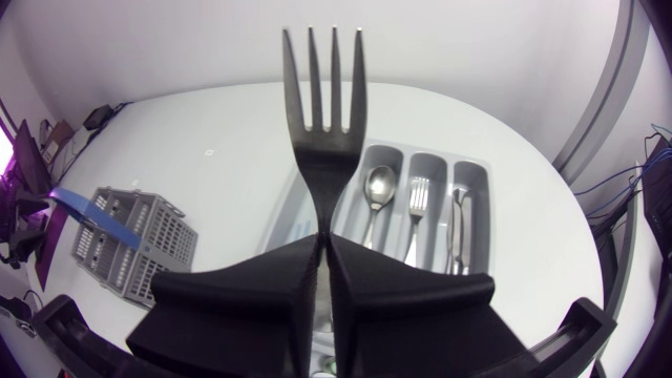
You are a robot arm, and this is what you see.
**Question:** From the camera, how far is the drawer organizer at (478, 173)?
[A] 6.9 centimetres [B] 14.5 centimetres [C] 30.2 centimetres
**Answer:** [C] 30.2 centimetres

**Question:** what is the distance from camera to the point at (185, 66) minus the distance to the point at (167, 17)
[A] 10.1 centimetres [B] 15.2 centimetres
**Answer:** [B] 15.2 centimetres

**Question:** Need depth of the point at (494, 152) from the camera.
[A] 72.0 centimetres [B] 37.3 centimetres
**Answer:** [B] 37.3 centimetres

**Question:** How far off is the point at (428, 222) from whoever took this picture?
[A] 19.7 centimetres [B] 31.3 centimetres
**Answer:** [B] 31.3 centimetres

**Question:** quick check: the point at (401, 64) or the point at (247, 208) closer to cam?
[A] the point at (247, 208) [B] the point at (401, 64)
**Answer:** [A] the point at (247, 208)

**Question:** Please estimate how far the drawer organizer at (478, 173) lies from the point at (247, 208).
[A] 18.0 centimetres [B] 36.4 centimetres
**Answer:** [B] 36.4 centimetres

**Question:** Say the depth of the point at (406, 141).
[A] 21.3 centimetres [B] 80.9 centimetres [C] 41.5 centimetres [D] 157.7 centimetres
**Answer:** [C] 41.5 centimetres

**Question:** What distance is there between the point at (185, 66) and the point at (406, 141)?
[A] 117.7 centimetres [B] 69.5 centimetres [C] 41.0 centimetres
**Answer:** [B] 69.5 centimetres

